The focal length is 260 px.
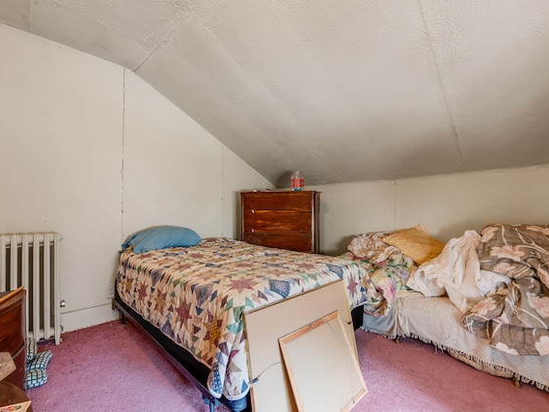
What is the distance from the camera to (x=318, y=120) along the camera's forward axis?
2.45 m

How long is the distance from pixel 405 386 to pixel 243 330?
3.79ft

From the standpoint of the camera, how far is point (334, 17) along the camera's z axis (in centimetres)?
157

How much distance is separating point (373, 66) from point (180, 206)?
2436 mm

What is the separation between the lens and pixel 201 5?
179 centimetres

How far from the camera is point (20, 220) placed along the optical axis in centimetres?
218

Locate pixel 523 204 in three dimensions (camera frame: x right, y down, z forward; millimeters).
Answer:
(2137, -17, 2152)

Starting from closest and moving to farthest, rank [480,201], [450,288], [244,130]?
[450,288]
[480,201]
[244,130]

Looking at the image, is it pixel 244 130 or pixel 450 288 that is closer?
pixel 450 288

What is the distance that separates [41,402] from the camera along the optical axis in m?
1.50

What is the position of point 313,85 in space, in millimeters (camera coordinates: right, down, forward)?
(317, -979, 2087)

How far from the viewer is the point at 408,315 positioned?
204 cm

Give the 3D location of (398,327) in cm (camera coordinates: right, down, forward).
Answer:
(102, 100, 210)

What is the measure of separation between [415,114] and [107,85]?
285cm

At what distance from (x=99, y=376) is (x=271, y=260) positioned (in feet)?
4.49

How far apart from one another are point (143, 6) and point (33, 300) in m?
2.36

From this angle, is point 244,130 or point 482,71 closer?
point 482,71

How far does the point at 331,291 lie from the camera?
1.66 m

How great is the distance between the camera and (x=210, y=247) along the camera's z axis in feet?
8.90

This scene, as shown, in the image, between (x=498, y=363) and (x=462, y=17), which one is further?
(x=498, y=363)

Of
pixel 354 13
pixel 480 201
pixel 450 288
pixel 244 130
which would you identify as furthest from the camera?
pixel 244 130

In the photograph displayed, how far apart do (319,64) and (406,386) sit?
2238mm

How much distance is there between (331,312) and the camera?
1.61 m
